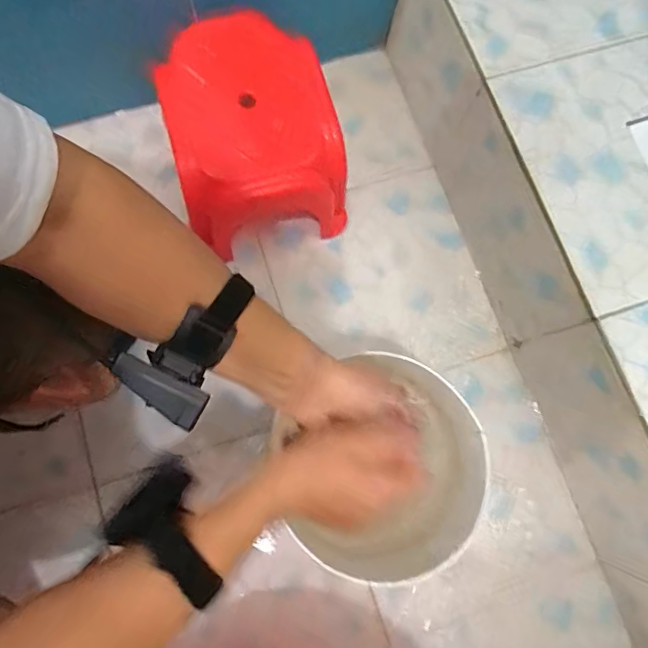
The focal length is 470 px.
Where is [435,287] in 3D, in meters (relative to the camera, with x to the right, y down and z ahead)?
(0.162, -0.055, 0.701)

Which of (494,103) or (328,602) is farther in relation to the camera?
(328,602)

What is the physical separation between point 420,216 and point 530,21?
269 mm

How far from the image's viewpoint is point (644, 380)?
49.9 cm

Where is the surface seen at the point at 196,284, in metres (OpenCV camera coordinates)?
(-0.082, -0.025, 0.298)

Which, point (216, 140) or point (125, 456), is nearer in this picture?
point (216, 140)

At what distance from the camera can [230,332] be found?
0.314 metres

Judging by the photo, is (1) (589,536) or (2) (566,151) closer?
(2) (566,151)

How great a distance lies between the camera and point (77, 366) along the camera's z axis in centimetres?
57.8

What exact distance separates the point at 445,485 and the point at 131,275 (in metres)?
0.355

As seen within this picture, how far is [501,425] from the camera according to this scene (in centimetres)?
65.9

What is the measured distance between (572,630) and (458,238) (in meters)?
0.543

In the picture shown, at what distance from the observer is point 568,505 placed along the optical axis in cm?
64.8

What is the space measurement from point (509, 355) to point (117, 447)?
55.3 cm

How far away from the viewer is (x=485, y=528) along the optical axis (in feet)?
2.115

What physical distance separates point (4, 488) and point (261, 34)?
25.92 inches

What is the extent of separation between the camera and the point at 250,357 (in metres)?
0.328

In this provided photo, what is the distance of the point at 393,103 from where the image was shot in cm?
73.3

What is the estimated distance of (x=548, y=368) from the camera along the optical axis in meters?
0.619

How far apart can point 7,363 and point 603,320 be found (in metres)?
0.555

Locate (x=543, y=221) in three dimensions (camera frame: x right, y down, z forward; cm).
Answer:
(24.2, -11.4, 53.4)
